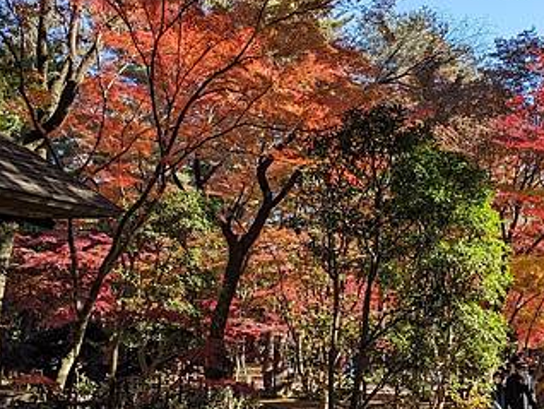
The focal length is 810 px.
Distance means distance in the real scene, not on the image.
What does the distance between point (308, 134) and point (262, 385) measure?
77.2 ft

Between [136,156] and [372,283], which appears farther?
[136,156]

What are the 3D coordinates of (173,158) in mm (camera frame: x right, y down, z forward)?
(-1368, -647, 11686)

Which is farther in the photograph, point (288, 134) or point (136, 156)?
point (136, 156)

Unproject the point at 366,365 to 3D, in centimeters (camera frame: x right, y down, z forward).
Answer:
(120, 203, 1016)

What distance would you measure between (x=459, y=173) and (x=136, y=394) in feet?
14.9

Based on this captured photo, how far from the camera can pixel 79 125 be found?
15974mm

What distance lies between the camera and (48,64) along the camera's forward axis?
634 inches

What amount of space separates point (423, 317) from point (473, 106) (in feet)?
30.4

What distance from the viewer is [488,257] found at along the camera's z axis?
1110 centimetres

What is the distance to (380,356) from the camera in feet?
34.5

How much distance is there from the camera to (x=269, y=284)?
20441 millimetres

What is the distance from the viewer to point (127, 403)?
903cm

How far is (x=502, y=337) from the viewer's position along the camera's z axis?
12152 mm

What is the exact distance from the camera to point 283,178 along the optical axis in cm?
1703

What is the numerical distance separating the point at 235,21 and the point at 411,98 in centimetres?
747

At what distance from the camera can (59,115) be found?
46.3 feet

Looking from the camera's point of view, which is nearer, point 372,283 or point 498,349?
point 372,283

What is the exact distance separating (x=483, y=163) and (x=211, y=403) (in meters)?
11.1

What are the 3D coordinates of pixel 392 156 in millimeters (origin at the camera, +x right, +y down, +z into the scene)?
(1428, -568, 9546)

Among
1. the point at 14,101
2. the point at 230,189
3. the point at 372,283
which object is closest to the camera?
the point at 372,283

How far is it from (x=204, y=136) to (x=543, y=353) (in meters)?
17.0

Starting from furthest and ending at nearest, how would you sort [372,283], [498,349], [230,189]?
[230,189], [498,349], [372,283]
